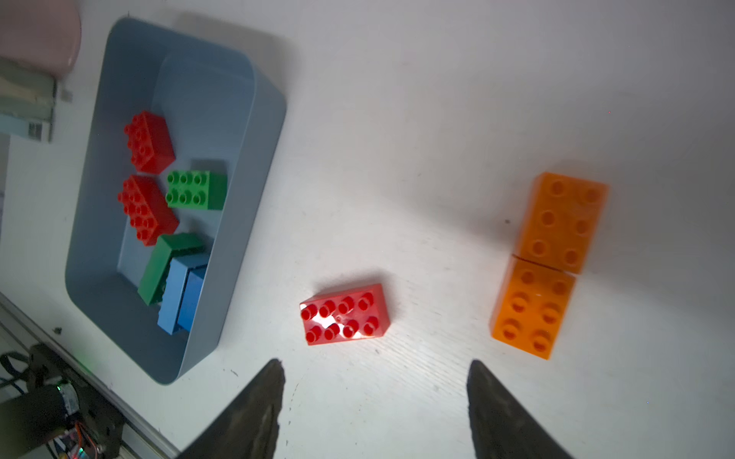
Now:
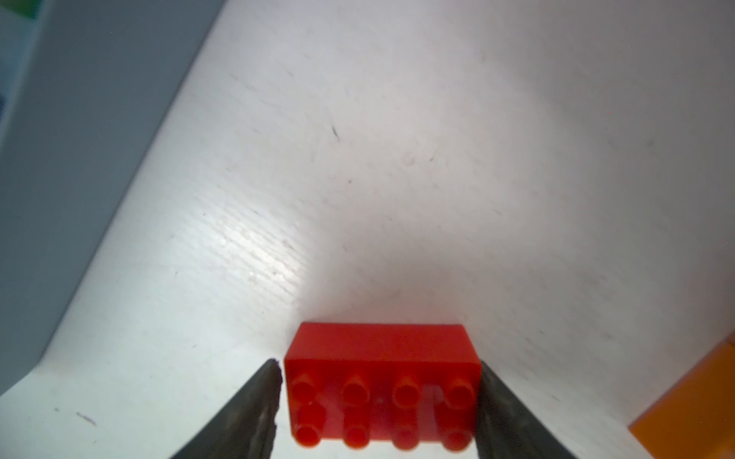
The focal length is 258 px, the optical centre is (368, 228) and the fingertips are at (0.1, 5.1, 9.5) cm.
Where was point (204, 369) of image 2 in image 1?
[275, 333]
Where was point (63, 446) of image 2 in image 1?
[226, 391]
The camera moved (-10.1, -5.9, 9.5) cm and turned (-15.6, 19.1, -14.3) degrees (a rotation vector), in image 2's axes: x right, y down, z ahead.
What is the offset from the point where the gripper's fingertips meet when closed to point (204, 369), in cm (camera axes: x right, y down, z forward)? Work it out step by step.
Match in image 1: (275, 333)
Lens distortion: small
With the camera's turn undone = (275, 333) rotated by (15.6, -19.1, 14.3) degrees = (151, 230)
Parallax in y = 230 - 369 = -139 px
Pixels from centre = 230 - 228 = 2 px
Depth = (focal length · move down - pixels from centre · move ahead) / parallax = (258 · (-5.9) - 2 · 9.5) / (-139) = (-1522.2 - 19) / (-139) = -1541.2 / (-139) = 11.1 cm
Right of the camera ≈ -7.1 cm
Down from the camera ≈ 5.7 cm
Offset = (right, down, depth) - fingertips = (-7.1, 5.7, 11.1) - (0.1, 5.1, 9.5) = (-7.2, 0.6, 1.6) cm
Between the fingers? no
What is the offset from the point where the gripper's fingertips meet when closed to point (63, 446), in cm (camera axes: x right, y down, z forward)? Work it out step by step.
Match in image 1: (226, 391)
Lens distortion: small
With the camera's turn undone = (226, 391) rotated by (15.6, -19.1, 14.3) degrees = (75, 282)
Parallax in y = 282 - 446 = -164 px
Pixels from centre = 282 - 228 = 54 px
Depth = (focal length · move down - pixels from centre · move ahead) / parallax = (258 · (-5.9) - 54 · 9.5) / (-164) = (-1522.2 - 513) / (-164) = -2035.2 / (-164) = 12.4 cm
Right of the camera ≈ -14.7 cm
Down from the camera ≈ 9.8 cm
Offset = (right, down, depth) - fingertips = (-14.7, 9.8, 12.4) - (0.1, 5.1, 9.5) = (-14.8, 4.7, 2.9) cm
Between the fingers? no
